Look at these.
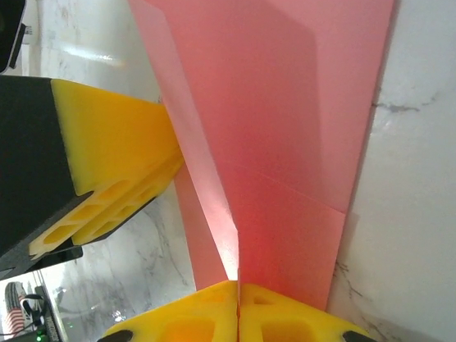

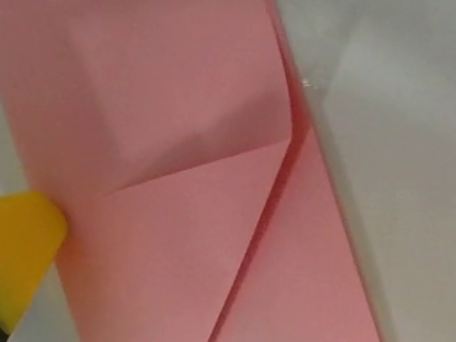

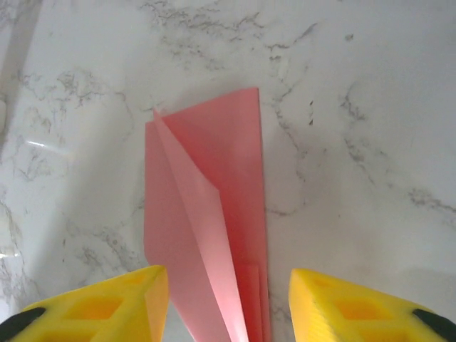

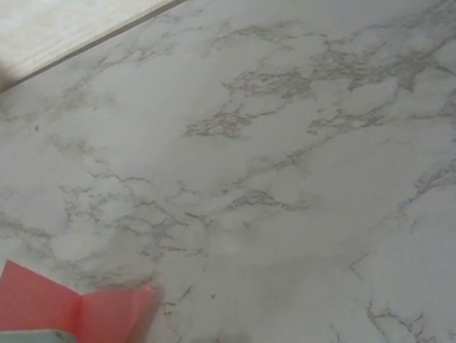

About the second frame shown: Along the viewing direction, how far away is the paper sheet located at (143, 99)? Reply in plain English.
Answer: That's 5.1 inches.
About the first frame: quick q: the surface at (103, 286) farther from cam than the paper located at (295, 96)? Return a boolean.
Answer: True
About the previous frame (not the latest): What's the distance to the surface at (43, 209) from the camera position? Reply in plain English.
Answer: Maybe 11.6 inches.
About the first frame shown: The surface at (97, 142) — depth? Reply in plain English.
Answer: Close to 3.7 inches.
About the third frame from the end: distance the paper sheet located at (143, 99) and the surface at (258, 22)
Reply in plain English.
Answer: Approximately 1.4 inches.
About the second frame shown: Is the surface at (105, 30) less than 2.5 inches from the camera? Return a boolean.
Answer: False
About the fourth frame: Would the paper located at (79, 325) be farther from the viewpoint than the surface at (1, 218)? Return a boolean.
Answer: False
